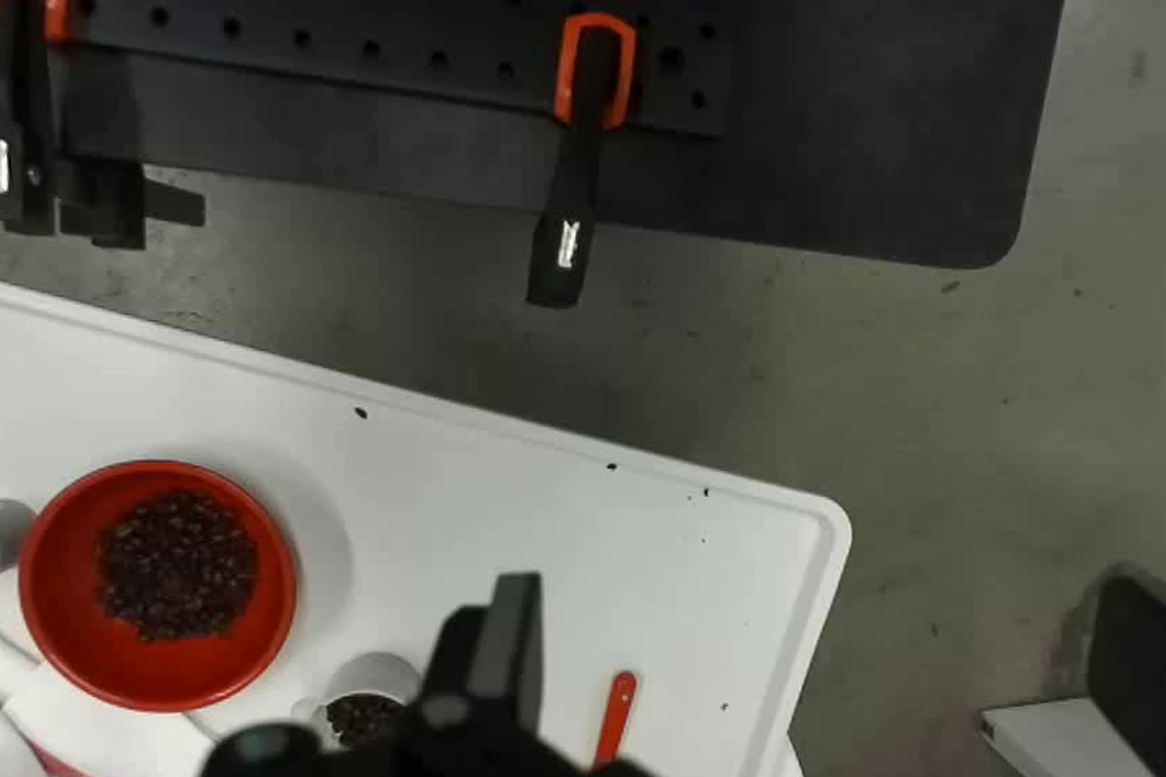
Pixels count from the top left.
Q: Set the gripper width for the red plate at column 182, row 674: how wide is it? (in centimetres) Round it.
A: Looks like 17 cm.
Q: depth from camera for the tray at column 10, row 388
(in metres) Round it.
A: The tray at column 10, row 388 sits about 0.65 m away.
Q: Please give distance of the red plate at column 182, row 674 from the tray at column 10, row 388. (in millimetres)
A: Estimated: 216 mm.
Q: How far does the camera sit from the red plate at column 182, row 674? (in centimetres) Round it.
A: Roughly 68 cm.
